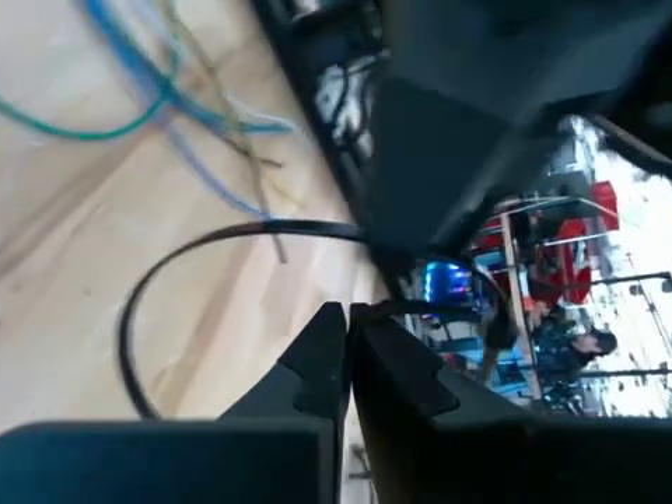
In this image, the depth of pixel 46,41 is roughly 0.197 m.
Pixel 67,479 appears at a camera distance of 0.034 m.
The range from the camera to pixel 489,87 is 0.104 m.
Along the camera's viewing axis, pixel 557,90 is 0.110 m out.
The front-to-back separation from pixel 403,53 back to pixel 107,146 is 0.116 m.
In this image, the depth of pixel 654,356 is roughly 3.353 m.
